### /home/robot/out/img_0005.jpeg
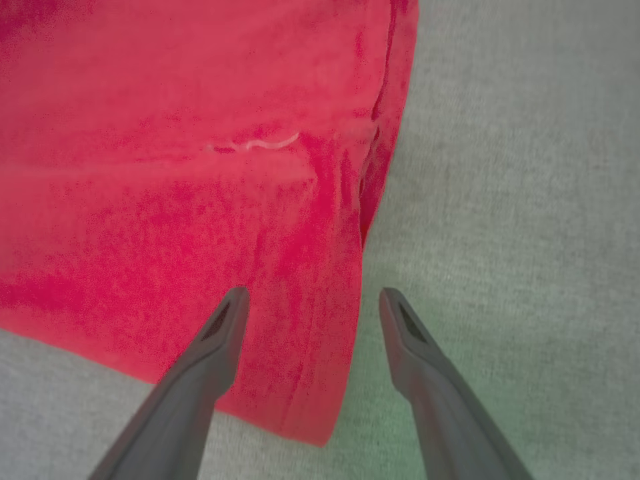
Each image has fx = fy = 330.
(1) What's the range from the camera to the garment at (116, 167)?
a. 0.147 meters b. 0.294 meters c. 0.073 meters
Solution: a
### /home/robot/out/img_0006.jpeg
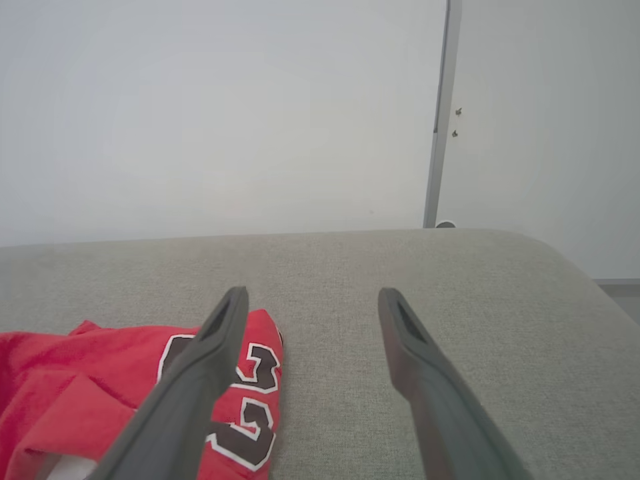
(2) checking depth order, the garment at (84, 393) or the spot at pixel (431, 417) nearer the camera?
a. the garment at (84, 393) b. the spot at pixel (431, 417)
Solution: b
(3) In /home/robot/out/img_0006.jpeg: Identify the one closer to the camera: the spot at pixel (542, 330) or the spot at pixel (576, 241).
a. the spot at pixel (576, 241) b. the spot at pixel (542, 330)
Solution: b
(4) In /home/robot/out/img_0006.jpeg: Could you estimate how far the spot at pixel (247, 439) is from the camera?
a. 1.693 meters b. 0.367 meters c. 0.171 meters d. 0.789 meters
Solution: c
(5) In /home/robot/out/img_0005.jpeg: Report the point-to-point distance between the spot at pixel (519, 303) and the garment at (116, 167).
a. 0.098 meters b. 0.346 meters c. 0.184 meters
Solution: c
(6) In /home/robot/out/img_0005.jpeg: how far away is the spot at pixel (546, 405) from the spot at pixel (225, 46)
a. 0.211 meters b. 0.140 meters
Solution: a
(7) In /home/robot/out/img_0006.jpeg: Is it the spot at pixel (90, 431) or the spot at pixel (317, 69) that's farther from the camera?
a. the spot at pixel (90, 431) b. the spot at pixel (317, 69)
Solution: b
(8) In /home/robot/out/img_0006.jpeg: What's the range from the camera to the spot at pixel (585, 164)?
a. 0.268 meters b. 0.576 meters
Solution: b
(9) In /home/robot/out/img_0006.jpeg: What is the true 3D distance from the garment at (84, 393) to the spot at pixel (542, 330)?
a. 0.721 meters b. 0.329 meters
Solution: b
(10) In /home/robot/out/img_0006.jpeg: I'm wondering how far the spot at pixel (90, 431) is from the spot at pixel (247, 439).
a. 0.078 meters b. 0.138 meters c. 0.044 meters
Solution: a
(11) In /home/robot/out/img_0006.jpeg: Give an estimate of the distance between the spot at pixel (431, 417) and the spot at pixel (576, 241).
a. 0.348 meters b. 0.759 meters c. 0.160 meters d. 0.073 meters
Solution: b
